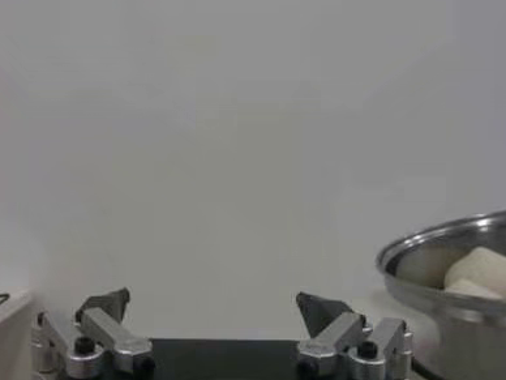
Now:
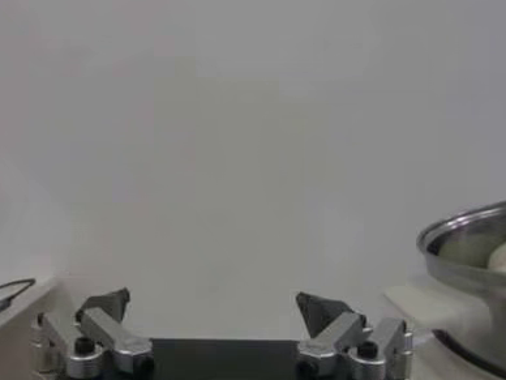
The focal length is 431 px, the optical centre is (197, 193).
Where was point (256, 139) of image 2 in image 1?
[229, 155]
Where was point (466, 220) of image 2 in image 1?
[422, 238]
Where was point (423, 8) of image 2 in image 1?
[388, 32]
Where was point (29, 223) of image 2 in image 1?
[3, 238]
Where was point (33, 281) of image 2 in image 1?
[7, 296]
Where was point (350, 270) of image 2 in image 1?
[320, 284]
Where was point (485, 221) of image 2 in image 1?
[439, 239]
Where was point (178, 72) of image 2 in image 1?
[153, 89]
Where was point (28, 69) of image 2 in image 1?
[3, 84]
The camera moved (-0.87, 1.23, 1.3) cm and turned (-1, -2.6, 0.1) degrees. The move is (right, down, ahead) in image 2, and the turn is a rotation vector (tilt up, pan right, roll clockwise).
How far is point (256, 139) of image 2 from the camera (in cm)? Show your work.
Same point in image 1: (229, 155)
Lens distortion: small
Corrected for the turn = (229, 155) rotated by (1, 2.6, -0.1) degrees = (249, 147)
Disparity in y = 147 - 139 = 8 px, too small to triangulate
Depth by eye ~ 65.1 cm
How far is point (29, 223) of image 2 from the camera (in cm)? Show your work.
Same point in image 1: (3, 238)
Lens distortion: small
Corrected for the turn = (3, 238) rotated by (1, 2.6, -0.1) degrees = (26, 230)
Disparity in y = 230 - 223 = 7 px, too small to triangulate
Depth by eye ~ 70.0 cm
